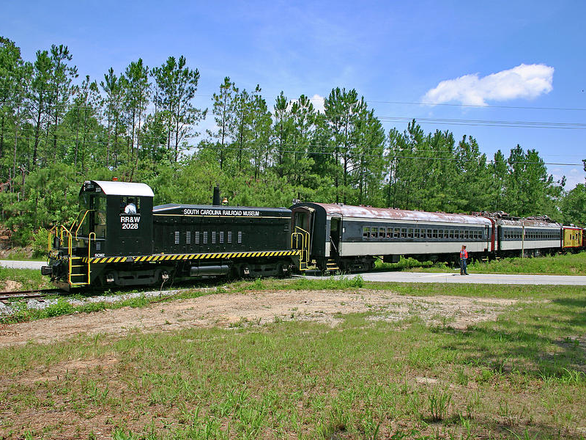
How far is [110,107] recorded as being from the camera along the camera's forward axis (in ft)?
116

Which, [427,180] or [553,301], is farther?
[427,180]

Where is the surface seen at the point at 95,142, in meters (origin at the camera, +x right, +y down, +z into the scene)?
(-17.71, -6.93, 38.16)

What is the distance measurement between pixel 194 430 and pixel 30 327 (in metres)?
8.21

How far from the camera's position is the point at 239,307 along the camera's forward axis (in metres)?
13.5

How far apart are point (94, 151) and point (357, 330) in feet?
159

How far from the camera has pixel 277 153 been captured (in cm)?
3745

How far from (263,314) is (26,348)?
236 inches

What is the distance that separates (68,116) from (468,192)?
43685 mm

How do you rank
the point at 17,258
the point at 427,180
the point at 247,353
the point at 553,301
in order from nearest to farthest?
1. the point at 247,353
2. the point at 553,301
3. the point at 17,258
4. the point at 427,180

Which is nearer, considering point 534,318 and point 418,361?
point 418,361

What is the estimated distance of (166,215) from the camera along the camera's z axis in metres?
17.2

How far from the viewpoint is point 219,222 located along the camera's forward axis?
18.9 m

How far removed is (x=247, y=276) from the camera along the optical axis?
20.3 meters

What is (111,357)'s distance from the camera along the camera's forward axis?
25.2 feet

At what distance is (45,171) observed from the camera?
1224 inches

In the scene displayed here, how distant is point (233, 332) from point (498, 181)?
181 ft

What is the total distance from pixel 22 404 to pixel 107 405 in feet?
3.73

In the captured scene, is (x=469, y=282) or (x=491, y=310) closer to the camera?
(x=491, y=310)

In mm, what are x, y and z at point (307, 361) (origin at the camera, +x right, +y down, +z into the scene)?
(240, 2416, 7367)

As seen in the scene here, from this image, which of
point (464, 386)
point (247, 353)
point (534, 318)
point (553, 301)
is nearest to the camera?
point (464, 386)

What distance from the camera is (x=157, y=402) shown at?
5.63m

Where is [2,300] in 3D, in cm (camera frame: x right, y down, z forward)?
(-932, 257, 1356)
